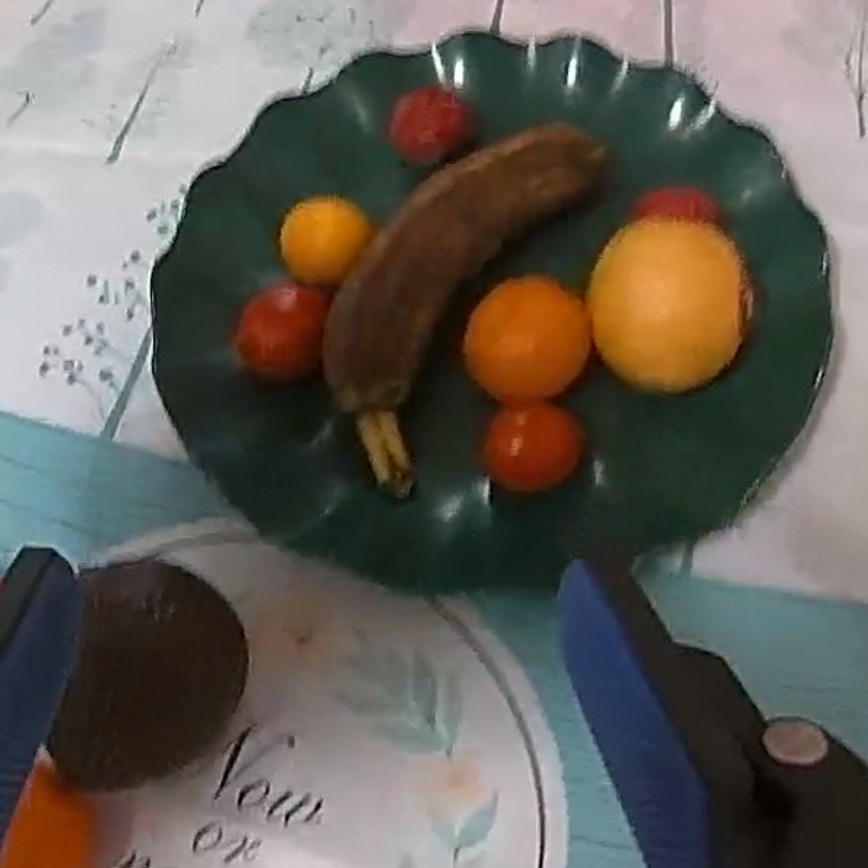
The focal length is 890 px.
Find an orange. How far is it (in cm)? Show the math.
Location: (529, 328)
Edge pixels: (464, 343), (589, 335)
Span in pixels = √((589 - 464)² + (343 - 335)²) = 125 px
Real span ≈ 4.0 cm
Distance = focal length · real span / span in pixels = 890 · 4.0 / 125 = 28.5 cm
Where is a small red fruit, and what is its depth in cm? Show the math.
Location: (278, 341)
Edge pixels: (273, 381), (285, 284)
Span in pixels = √((285 - 273)² + (381 - 284)²) = 98 px
Real span ≈ 3.3 cm
Distance = focal length · real span / span in pixels = 890 · 3.3 / 98 = 30.0 cm
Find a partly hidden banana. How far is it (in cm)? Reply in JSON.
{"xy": [529, 176], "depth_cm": 30.4}
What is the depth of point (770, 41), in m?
0.370
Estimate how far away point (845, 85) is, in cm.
34.4
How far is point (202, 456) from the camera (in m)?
0.282
